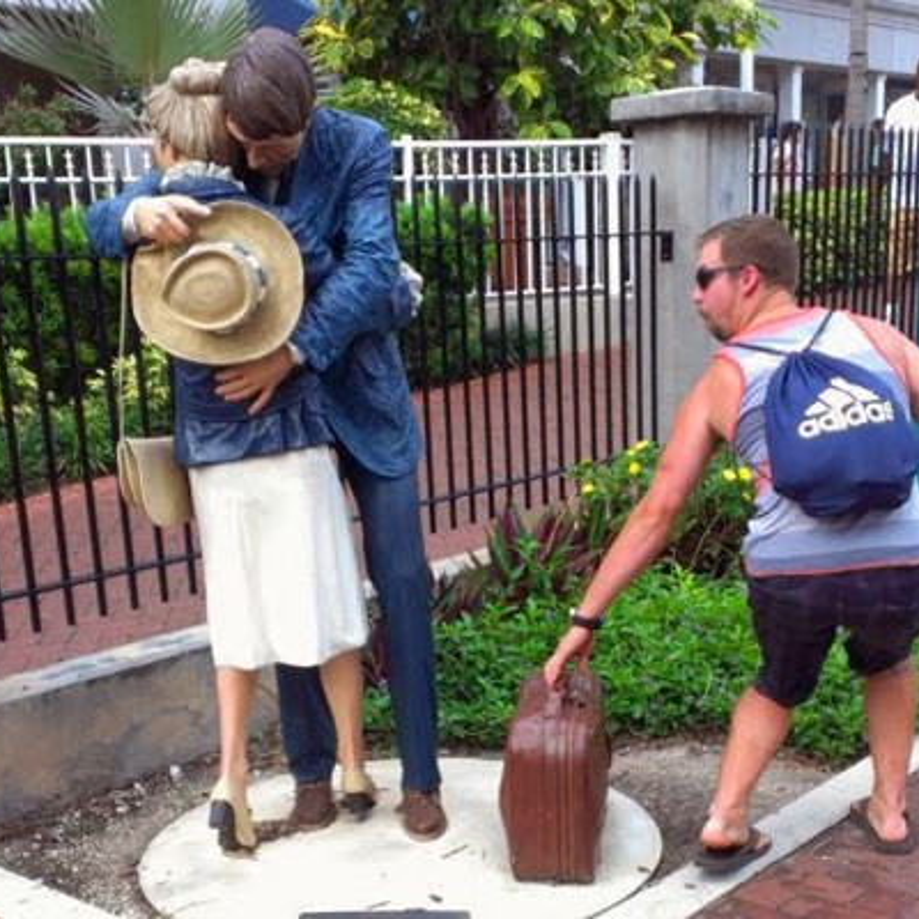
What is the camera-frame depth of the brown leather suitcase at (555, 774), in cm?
226.8
